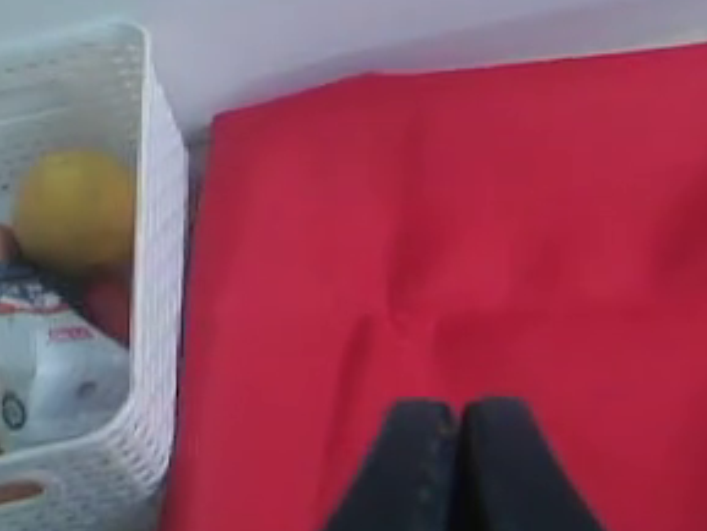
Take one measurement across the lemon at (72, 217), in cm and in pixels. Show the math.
Physical size ≈ 5.4 cm
Opposite edges: (70, 272), (76, 150)
Apparent size = √((76 − 70)² + (272 − 150)²) = 122 px
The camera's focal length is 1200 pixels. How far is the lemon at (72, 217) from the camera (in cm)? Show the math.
Depth = focal length × physical size ÷ apparent size = 1200 × 5.4 ÷ 122 = 53.1 cm
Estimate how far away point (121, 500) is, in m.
0.45
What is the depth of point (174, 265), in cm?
50.0
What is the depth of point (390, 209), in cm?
53.1
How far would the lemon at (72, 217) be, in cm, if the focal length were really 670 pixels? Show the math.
Depth = focal length × physical size ÷ apparent size = 670 × 5.4 ÷ 122 = 29.7 cm
